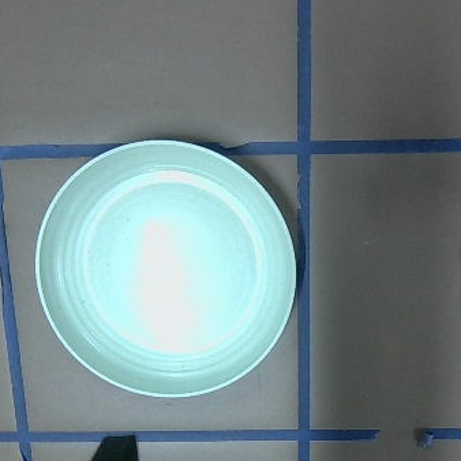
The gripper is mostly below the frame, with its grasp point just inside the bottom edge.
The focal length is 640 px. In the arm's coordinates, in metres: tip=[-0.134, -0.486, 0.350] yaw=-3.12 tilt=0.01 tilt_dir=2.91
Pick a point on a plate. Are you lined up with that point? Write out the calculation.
Plate: pixel (168, 270)
Where the gripper would land: (306, 254)
Gap right in the image ≈ -0.107 m
Gap up in the image ≈ -0.010 m
Image right, in the arm's axes = (cos(yaw), sin(yaw)) = (cos(-3.12), sin(-3.12)) = (-1.000, -0.022)
Image up, in the arm's axes = (-sin(yaw), cos(yaw)) = (0.022, -1.000)
Move = gap right × image right + gap up × image up = -0.107 × (-1.000, -0.022) + (-0.010) × (0.022, -1.000) = (0.107, 0.012) m
New position = tip + move = (-0.134, -0.486) + (0.107, 0.012) = (-0.027, -0.474) m
Distance to move = √(0.107² + 0.012²) = 0.108 m
Lined up (within 0.02 m)? 0.108 ≥ 0.02, so no
